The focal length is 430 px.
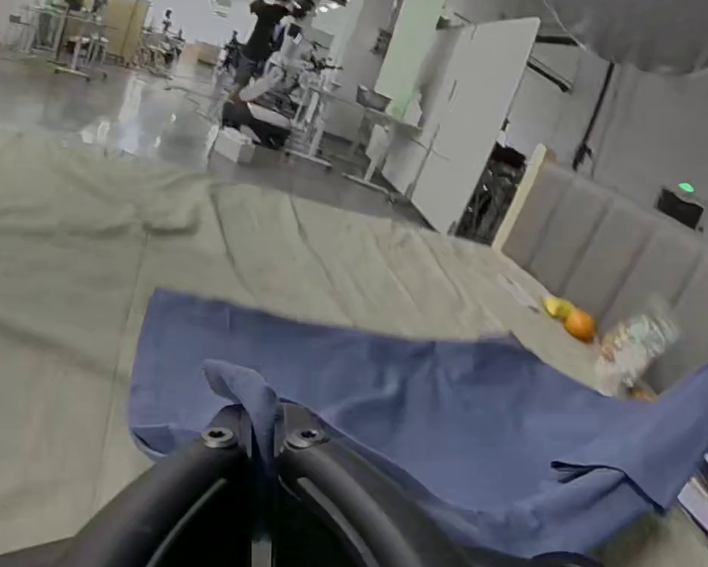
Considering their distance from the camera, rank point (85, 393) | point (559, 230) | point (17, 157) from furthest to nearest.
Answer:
1. point (559, 230)
2. point (17, 157)
3. point (85, 393)

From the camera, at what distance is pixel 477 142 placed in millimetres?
3055

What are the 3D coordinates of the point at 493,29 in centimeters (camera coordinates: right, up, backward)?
(123.9, 198.3, -301.4)

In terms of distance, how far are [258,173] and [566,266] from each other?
2.50m

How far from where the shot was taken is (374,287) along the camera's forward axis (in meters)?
0.79

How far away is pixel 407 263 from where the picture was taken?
990mm

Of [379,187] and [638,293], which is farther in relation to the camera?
[379,187]

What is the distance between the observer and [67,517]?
0.22 meters

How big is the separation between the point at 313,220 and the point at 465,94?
2.91 metres

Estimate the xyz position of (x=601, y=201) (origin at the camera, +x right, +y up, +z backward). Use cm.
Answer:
(70.6, 20.0, -108.8)

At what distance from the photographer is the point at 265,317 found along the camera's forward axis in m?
0.52

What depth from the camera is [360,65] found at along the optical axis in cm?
561.3

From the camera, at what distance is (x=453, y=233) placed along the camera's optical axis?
10.399ft

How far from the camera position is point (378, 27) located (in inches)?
214.40

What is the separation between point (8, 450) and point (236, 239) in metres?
0.55

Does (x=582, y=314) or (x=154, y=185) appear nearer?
(x=154, y=185)

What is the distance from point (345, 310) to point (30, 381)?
46.2cm

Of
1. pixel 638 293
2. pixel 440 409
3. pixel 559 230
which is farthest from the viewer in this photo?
pixel 559 230

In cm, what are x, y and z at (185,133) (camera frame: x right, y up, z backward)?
(-150.4, 135.8, -350.5)

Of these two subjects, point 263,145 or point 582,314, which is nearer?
point 582,314

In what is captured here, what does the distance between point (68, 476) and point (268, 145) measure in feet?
13.17

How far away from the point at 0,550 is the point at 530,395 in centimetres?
61.7

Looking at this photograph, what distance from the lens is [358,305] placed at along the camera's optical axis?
0.70 metres
